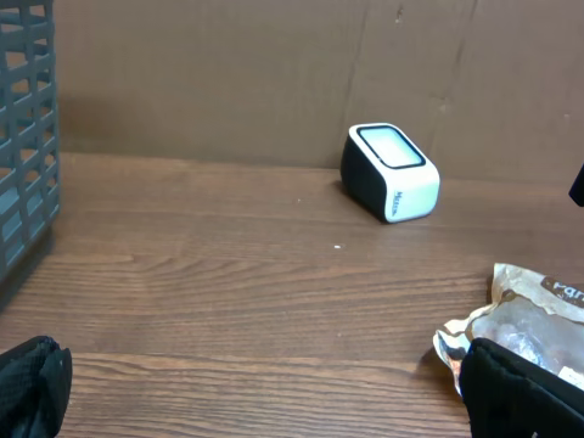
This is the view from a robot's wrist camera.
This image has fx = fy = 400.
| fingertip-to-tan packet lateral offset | right: 25.5 cm |
